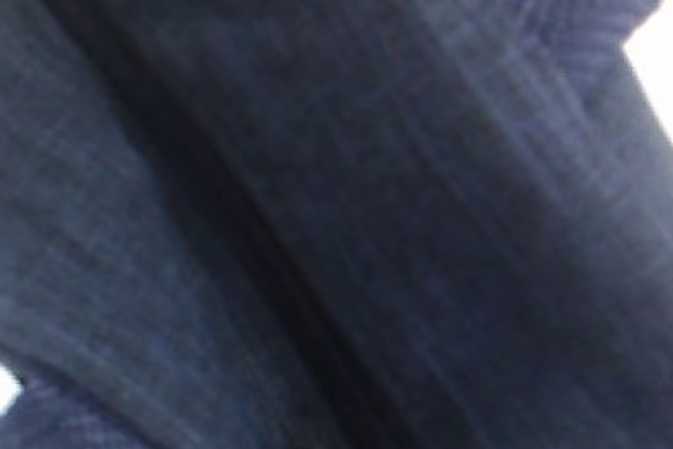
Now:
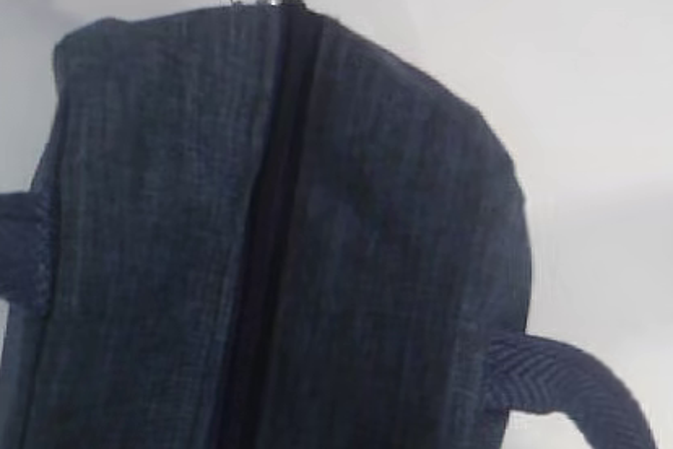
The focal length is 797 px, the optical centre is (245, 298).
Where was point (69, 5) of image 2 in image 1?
out of view
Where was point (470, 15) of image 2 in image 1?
out of view
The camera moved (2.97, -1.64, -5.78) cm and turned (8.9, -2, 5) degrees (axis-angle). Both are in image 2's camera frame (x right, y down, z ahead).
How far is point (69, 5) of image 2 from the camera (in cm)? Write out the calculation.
Same point in image 1: out of view, so can't triangulate
Depth by eye ≈ 30.3 cm
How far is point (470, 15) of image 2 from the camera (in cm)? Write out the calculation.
Same point in image 1: out of view, so can't triangulate
Depth by eye ≈ 32.1 cm
